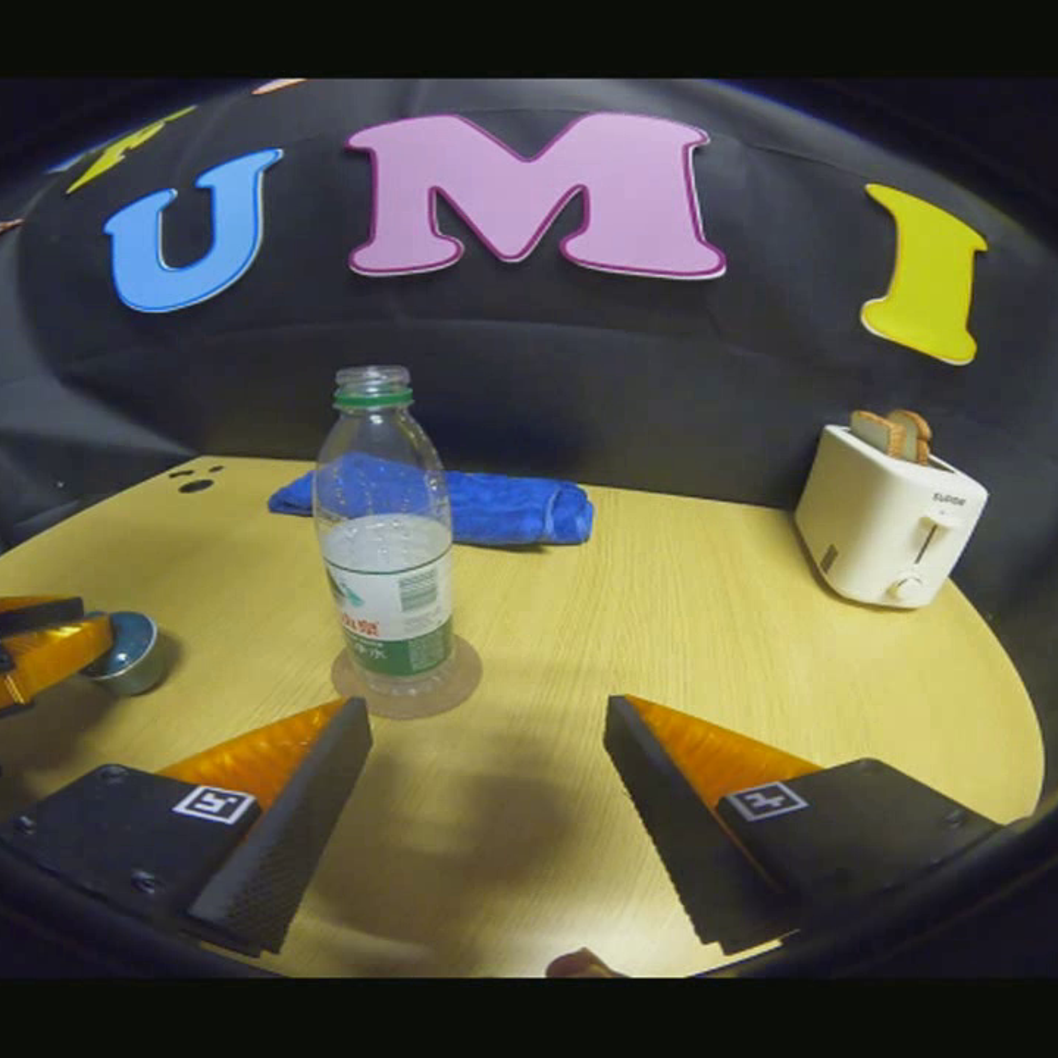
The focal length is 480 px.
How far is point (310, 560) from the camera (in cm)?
43.2
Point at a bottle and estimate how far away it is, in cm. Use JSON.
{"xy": [382, 501], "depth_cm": 20.2}
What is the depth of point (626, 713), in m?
0.13
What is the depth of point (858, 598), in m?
0.36
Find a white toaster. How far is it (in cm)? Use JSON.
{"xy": [885, 526], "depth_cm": 31.2}
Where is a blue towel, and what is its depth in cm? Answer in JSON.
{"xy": [513, 512], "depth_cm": 44.9}
